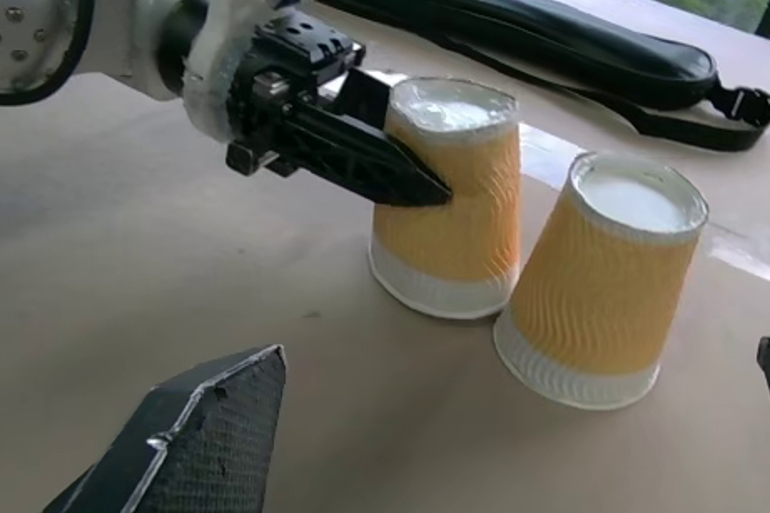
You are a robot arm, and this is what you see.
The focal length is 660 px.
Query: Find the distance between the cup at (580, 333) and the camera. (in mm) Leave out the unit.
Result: 268
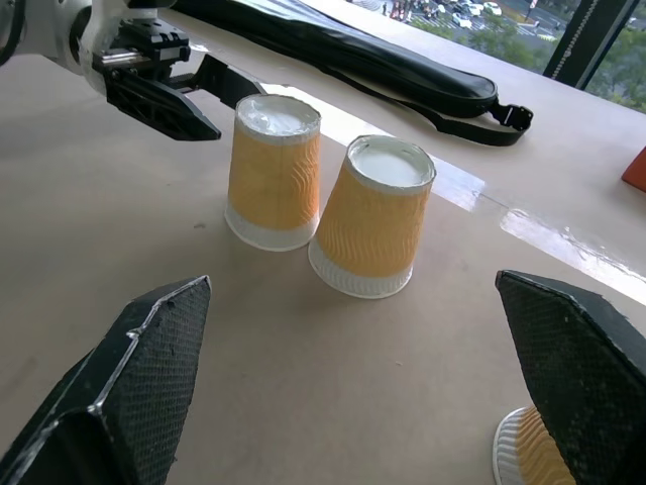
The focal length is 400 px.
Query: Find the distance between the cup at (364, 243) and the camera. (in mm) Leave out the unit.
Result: 254
